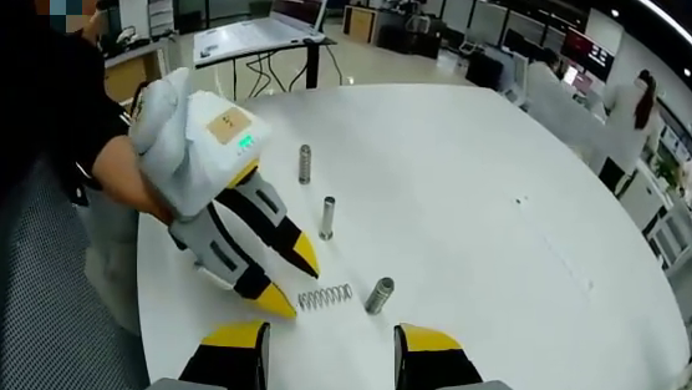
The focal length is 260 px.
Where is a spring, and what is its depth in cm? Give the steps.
Location: (322, 297)
Edges: (299, 303), (351, 291)
Span in pixels = sqrt((351 - 299)^2 + (303 - 291)^2) = 53 px
Actual span ≈ 5.5 cm
Distance from the camera = focal length * actual span / span in pixels = 260 * 5.5 / 53 = 27.0 cm
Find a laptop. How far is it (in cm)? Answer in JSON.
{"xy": [289, 20], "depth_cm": 51.9}
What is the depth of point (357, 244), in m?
0.306
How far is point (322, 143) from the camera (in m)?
0.442
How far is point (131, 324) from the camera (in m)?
0.219
